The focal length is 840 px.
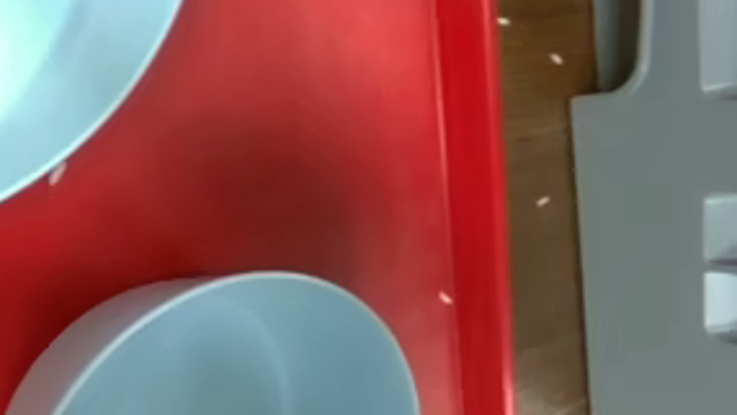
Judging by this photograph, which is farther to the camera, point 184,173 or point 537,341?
point 537,341

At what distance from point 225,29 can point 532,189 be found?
15.3cm

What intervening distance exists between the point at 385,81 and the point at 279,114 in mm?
43

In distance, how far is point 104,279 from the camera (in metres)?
0.217

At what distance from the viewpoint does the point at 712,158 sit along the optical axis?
311 mm

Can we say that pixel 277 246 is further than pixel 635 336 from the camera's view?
No

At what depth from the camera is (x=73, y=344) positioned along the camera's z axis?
192 mm

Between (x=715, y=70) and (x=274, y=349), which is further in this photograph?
(x=715, y=70)

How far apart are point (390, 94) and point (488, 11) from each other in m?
0.043

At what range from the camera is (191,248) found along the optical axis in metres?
0.234

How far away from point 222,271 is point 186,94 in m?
0.052

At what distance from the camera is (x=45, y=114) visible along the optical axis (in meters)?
0.190

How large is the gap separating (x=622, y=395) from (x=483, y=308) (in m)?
0.103

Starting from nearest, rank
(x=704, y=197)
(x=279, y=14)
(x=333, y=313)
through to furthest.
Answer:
(x=333, y=313) → (x=279, y=14) → (x=704, y=197)

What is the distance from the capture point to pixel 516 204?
1.088 feet

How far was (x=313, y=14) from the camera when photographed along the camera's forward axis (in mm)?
252

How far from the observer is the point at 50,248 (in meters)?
0.206

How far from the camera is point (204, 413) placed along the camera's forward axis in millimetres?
240

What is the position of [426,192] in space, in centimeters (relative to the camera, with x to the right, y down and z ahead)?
(1.9, -0.5, 29.3)

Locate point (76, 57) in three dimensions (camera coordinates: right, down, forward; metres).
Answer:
(-0.070, -0.036, 0.195)

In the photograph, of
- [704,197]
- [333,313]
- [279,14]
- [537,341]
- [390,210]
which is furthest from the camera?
[537,341]

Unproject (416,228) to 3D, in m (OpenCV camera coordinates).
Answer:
(0.016, 0.007, 0.293)

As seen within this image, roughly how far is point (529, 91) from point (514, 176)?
0.108 feet
